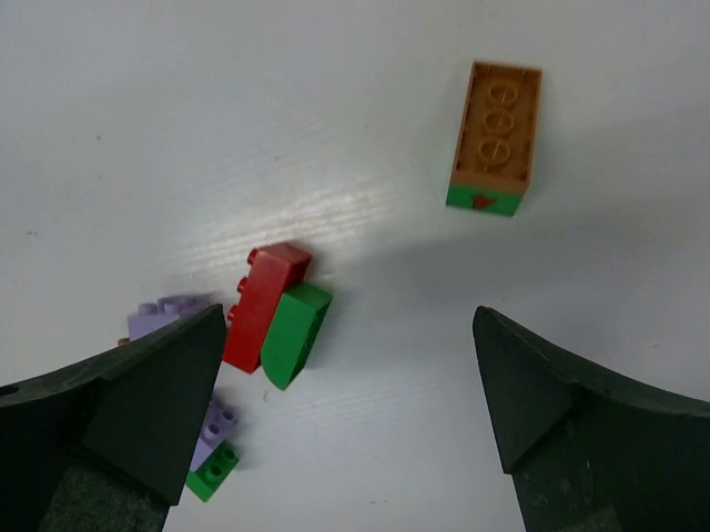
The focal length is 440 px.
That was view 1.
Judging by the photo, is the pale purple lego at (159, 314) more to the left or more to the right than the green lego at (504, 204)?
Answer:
left
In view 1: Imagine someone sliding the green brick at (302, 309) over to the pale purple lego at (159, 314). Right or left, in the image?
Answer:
left
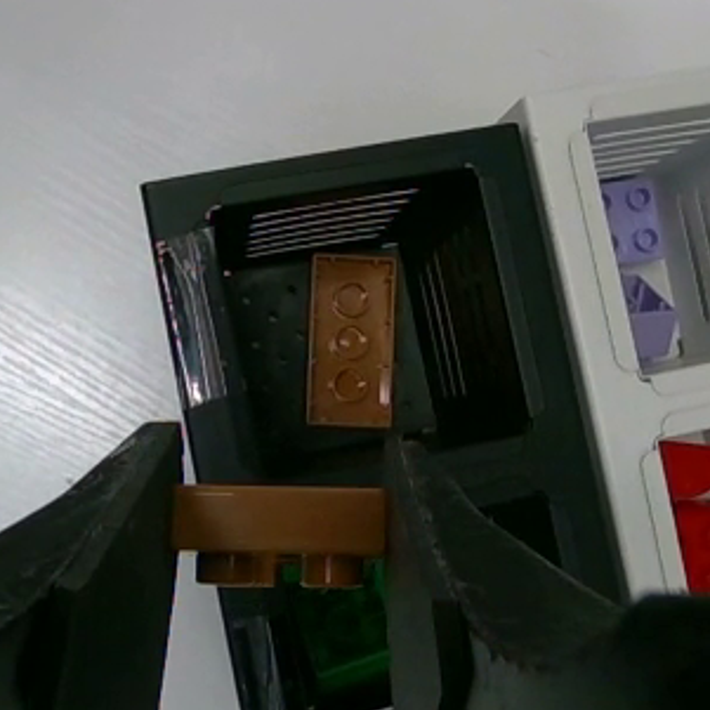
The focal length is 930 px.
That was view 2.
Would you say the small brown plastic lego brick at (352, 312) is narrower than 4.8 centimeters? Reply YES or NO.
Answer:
YES
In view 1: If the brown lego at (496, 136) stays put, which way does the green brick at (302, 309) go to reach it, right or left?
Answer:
right
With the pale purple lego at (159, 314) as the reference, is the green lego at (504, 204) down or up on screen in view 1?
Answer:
up
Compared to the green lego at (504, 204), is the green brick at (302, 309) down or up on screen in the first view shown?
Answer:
down
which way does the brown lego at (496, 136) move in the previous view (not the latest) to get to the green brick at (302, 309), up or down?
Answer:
down
